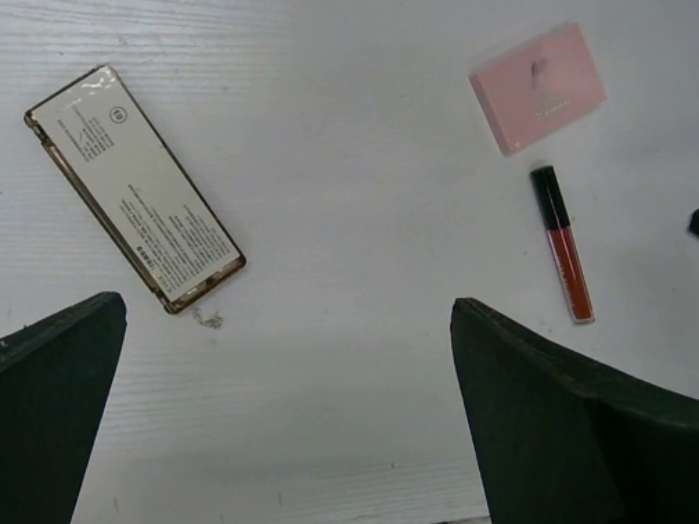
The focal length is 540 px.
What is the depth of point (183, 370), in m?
0.305
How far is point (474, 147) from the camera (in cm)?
32.6
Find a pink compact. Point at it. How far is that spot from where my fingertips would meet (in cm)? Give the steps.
Where the fingertips would meet: pixel (284, 305), depth ≈ 14.9 cm
Pink compact: pixel (533, 90), depth ≈ 32.1 cm
Ahead = object depth - fingertip depth = 32.1 - 14.9 = 17.2 cm
Right of the fingertips ≈ 14.2 cm
Down from the fingertips ≈ -10.8 cm
Distance = √(ahead² + right² + down²) = √(17.2² + 14.2² + (-10.8)²) = 24.8 cm
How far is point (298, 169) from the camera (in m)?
0.307
